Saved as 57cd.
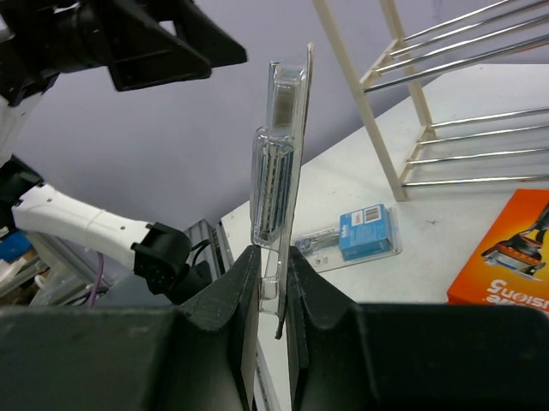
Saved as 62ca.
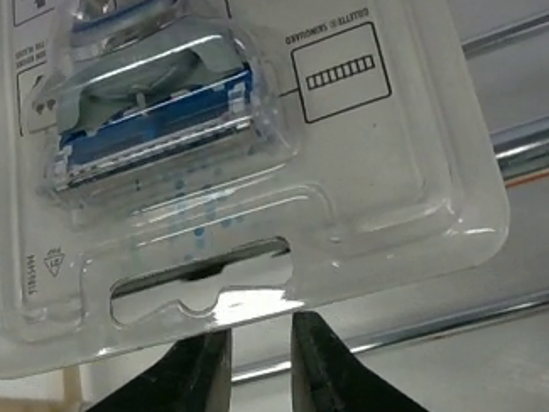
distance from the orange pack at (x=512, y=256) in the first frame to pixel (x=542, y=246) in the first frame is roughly 3 cm
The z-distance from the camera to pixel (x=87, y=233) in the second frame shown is 12 cm.
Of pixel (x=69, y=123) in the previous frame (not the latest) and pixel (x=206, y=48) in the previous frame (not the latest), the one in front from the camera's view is pixel (x=206, y=48) in the previous frame (not the latest).
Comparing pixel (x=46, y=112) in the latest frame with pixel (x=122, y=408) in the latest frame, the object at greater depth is pixel (x=46, y=112) in the latest frame.
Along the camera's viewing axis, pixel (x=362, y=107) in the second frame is 11 cm out.
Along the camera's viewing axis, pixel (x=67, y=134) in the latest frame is 13 cm out.
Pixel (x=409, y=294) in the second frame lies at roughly 30 cm from the camera.
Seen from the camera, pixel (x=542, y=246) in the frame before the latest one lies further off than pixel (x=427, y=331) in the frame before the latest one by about 30 cm.
